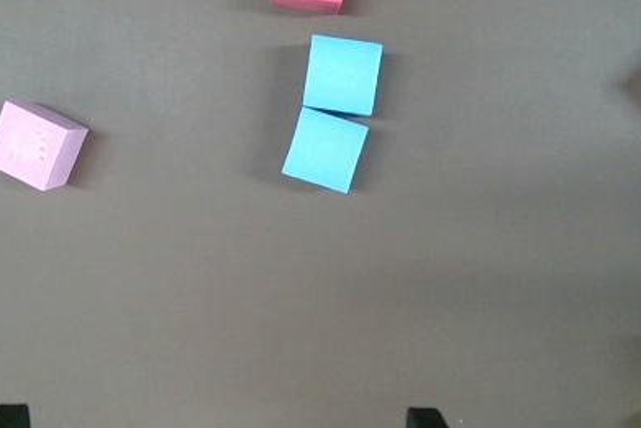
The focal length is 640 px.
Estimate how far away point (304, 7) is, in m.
0.575
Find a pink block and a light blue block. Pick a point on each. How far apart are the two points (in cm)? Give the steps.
Pink block: pixel (35, 143), depth ≈ 56.3 cm
Light blue block: pixel (327, 143), depth ≈ 54.9 cm
Gap across the image ≈ 25.7 cm
Depth gap = 56.3 − 54.9 = 1.4 cm
Total distance = √(gap across the image² + depth gap²) = √(25.7² + 1.4²) = 25.7 cm
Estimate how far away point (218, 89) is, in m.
0.607
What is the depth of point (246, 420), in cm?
65.0
